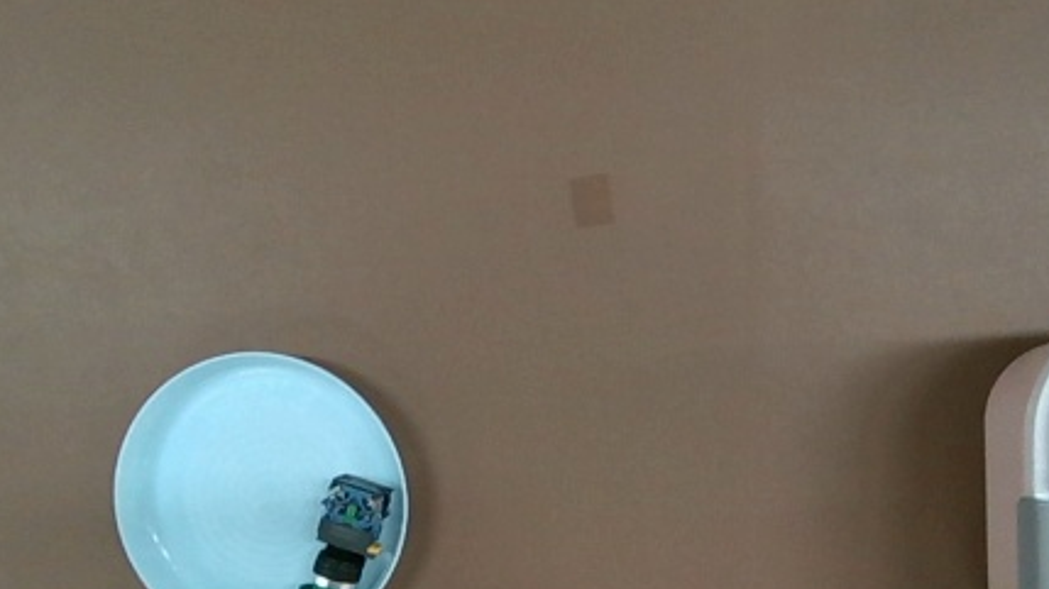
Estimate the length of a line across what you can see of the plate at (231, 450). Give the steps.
Actual size: about 18.4 cm
Edge pixels: (116, 499), (407, 499)
Apparent size = 407 - 116 = 291 px
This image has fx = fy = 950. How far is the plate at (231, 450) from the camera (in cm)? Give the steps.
Distance from the camera = focal length * actual size / apparent size = 950 * 18.4 / 291 = 60.1 cm
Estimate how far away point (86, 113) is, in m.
0.58
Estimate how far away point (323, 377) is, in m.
0.58
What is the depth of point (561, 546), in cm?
59.3
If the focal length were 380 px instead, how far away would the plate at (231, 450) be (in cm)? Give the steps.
Distance from the camera = focal length * actual size / apparent size = 380 * 18.4 / 291 = 24.0 cm
